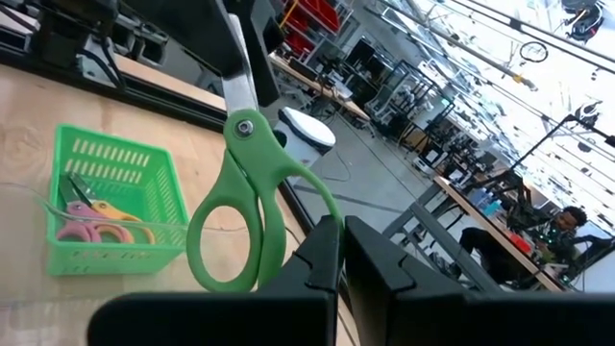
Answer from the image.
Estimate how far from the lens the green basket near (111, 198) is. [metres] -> 0.355
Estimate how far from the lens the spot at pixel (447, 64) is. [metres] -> 5.043
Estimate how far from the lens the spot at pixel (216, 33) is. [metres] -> 0.125
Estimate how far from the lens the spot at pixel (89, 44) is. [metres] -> 0.478
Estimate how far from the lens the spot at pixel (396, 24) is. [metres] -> 5.172
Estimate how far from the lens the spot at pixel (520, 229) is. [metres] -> 2.370
